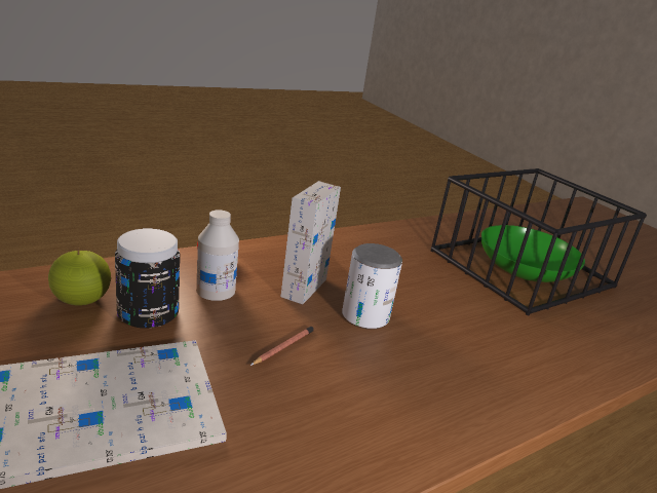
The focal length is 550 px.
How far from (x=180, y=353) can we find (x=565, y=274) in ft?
2.232

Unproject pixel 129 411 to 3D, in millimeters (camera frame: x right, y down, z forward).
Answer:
(-213, 177, 596)

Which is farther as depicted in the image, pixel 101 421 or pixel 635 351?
pixel 635 351

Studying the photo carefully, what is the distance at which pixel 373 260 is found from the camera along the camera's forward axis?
30.59 inches

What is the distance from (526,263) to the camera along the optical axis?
109.5 cm

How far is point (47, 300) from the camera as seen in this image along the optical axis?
30.53 inches

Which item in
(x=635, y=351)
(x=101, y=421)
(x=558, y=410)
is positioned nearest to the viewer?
(x=101, y=421)

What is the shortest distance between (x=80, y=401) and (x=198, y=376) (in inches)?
5.03

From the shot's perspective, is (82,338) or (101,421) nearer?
(101,421)

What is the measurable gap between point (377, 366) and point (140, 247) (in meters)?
0.347

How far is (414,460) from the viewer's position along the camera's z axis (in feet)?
1.969

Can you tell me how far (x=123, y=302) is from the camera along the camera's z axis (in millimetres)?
730

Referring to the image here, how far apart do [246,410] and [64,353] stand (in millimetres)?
241

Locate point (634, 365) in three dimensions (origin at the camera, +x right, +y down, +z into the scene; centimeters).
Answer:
(46.7, 18.0, 82.6)

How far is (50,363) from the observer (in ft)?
2.121

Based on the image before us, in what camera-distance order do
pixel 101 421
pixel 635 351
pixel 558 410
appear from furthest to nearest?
pixel 635 351 → pixel 558 410 → pixel 101 421

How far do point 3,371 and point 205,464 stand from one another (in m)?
0.261

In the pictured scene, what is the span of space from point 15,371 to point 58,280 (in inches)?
5.63

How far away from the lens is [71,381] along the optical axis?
2.048 feet

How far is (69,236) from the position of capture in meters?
2.247

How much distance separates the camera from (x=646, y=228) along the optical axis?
1401 millimetres

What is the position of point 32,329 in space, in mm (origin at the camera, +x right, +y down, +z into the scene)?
(-379, 106, 715)

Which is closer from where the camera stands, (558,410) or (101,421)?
(101,421)
